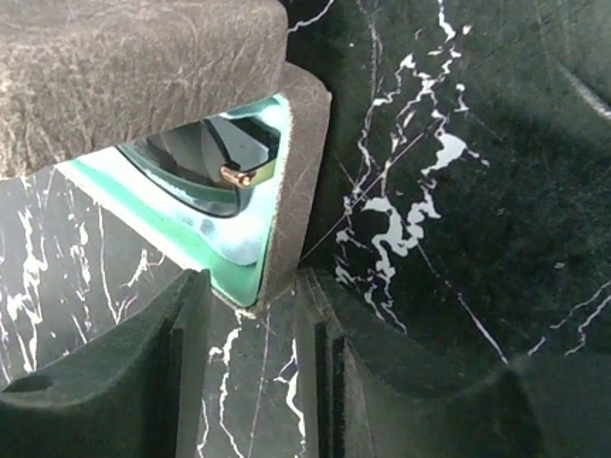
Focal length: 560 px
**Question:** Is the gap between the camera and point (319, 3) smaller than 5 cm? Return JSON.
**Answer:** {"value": false}

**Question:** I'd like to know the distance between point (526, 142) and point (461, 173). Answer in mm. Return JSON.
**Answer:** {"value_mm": 15}

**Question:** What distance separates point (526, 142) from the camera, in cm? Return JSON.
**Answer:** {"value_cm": 10.5}

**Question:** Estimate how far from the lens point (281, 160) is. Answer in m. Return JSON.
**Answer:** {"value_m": 0.124}

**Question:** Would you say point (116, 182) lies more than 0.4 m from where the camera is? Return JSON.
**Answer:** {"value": false}

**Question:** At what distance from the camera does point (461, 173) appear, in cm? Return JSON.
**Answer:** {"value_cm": 11.6}

